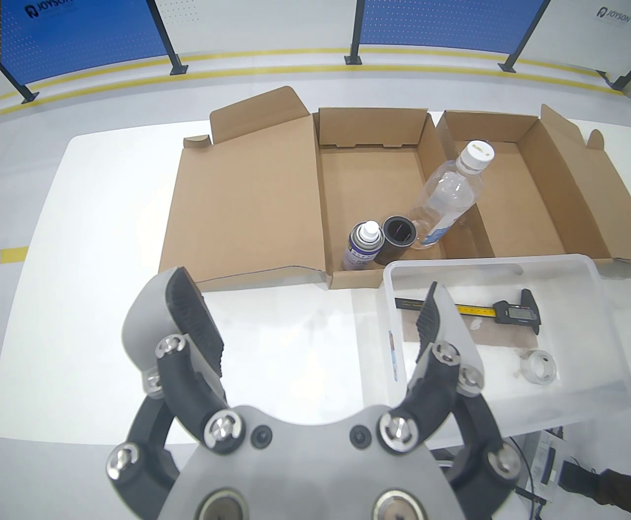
Query: Give the depth of the spot at pixel column 176, row 57 relative to the camera.
Result: Approximately 184.6 cm.
Query: How far does the camera sit from the spot at pixel column 164, row 170?
Result: About 45.4 cm.
Query: Of the spot at pixel column 431, row 164 and the spot at pixel column 85, row 361, which sits deeper in the scene?
Result: The spot at pixel column 431, row 164, it's more distant.
Query: The spot at pixel column 176, row 57 from the spot at pixel column 317, row 216, distance?
Result: It's about 254.7 cm.
